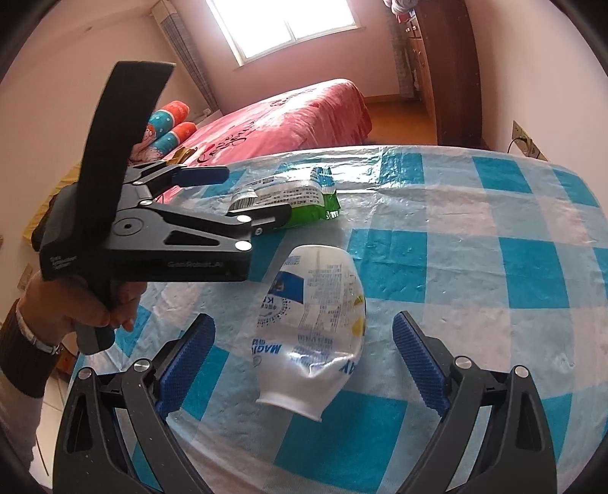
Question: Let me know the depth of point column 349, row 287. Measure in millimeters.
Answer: 117

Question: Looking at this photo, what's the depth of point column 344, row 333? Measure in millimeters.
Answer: 107

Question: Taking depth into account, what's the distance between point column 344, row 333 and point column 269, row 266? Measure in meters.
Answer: 0.087

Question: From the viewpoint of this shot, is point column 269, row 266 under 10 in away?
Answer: Yes.

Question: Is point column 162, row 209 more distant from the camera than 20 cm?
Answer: No.

